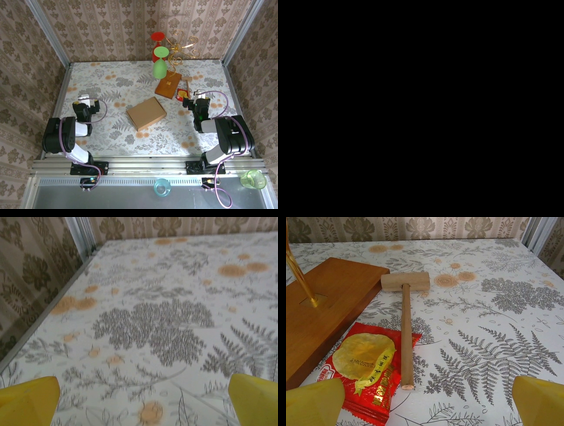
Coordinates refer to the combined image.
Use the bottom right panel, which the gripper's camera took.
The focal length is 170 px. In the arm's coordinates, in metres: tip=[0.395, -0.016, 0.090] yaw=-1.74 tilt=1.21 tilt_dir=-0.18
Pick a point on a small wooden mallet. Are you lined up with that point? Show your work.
Small wooden mallet: pixel (405, 325)
Going straight down, the gripper lands at: (427, 423)
Offset right in the picture ≈ -0.023 m
Offset up in the picture ≈ 0.093 m
Picture right, in the arm's axes = (cos(yaw), sin(yaw)) = (cos(-1.74), sin(-1.74)) = (-0.168, -0.986)
Picture up, in the arm's axes = (-sin(yaw), cos(yaw)) = (0.986, -0.168)
Move = offset right × picture right + offset up × picture up = -0.023 × (-0.168, -0.986) + 0.093 × (0.986, -0.168) = (0.096, 0.007) m
Goal = tip + move = (0.395, -0.016) + (0.096, 0.007) = (0.491, -0.009) m
Length of the move = √(0.096² + 0.007²) = 0.096 m
Lined up (within 0.02 m)? 0.096 ≥ 0.02, so no
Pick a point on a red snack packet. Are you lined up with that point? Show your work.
Red snack packet: pixel (368, 369)
Going straight down, the gripper lands at: (427, 423)
Offset right in the picture ≈ -0.053 m
Offset up in the picture ≈ 0.039 m
Picture right, in the arm's axes = (cos(yaw), sin(yaw)) = (cos(-1.74), sin(-1.74)) = (-0.168, -0.986)
Picture up, in the arm's axes = (-sin(yaw), cos(yaw)) = (0.986, -0.168)
Move = offset right × picture right + offset up × picture up = -0.053 × (-0.168, -0.986) + 0.039 × (0.986, -0.168) = (0.047, 0.046) m
Goal = tip + move = (0.395, -0.016) + (0.047, 0.046) = (0.442, 0.030) m
Length of the move = √(0.047² + 0.046²) = 0.066 m
Lined up (within 0.02 m)? 0.066 ≥ 0.02, so no
